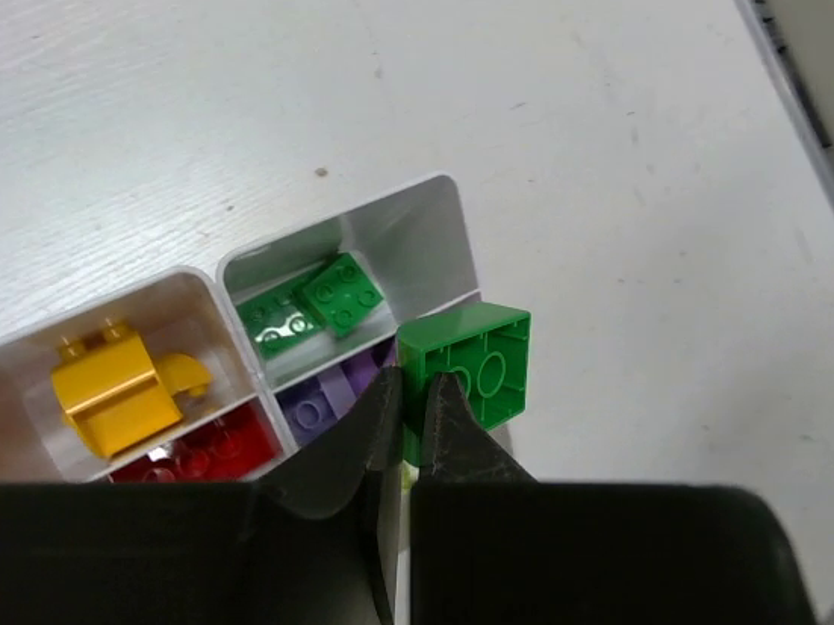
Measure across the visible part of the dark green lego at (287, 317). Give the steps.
True size ≈ 3.1 cm
Edge pixels: (273, 288), (299, 341)
Size in the image = sqrt((299 - 273)^2 + (341 - 288)^2) = 59 px
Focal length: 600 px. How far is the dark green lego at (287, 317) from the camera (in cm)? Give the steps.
Distance = focal length * true size / size in the image = 600 * 3.1 / 59 = 31.5 cm
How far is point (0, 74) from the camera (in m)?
0.285
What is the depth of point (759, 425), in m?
0.458
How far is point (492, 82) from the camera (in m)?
0.391
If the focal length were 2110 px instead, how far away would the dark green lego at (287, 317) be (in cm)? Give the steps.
Distance = focal length * true size / size in the image = 2110 * 3.1 / 59 = 110.9 cm
